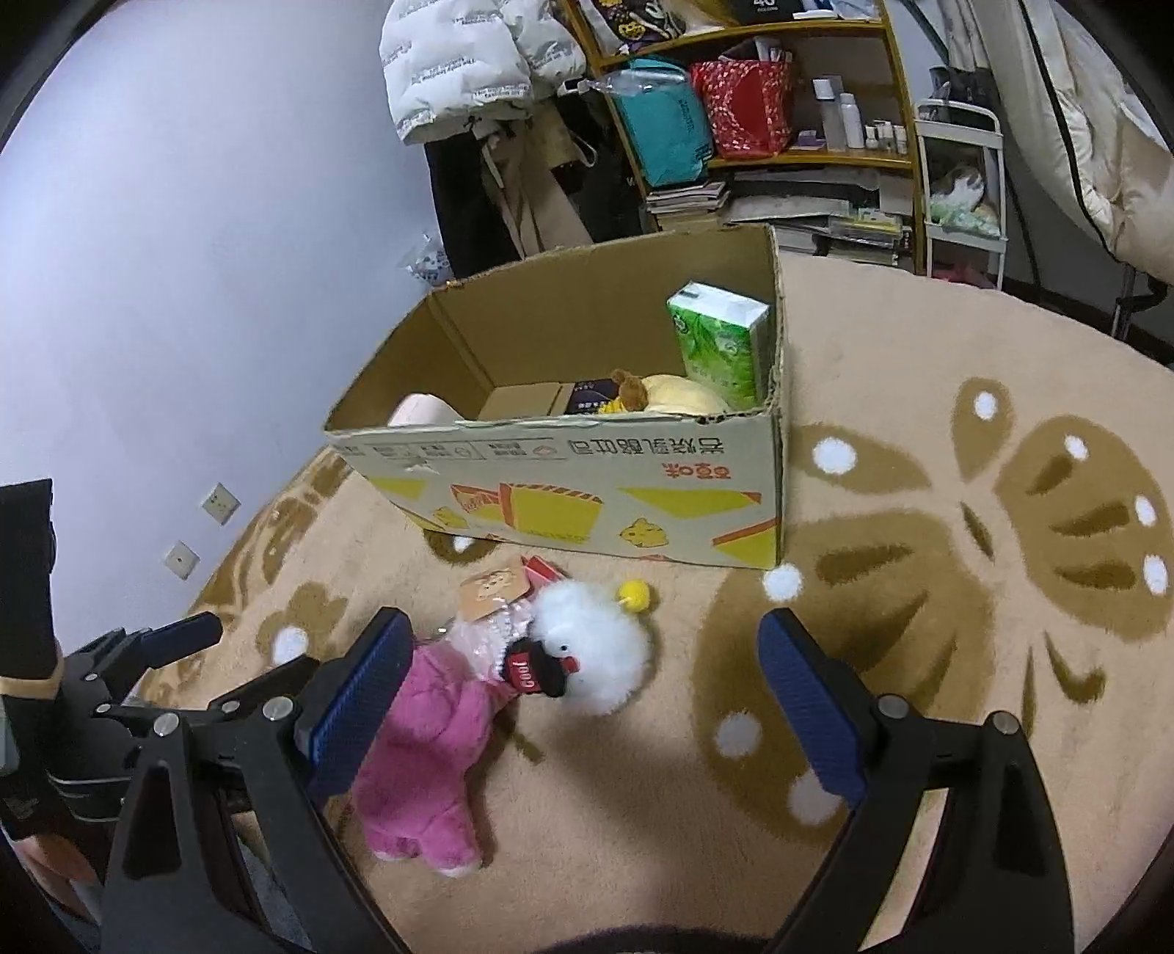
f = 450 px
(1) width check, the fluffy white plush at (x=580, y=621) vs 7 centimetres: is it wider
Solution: No.
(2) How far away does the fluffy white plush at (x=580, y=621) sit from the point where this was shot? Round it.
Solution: Around 18 centimetres.
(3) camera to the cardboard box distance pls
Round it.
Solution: Around 33 centimetres.
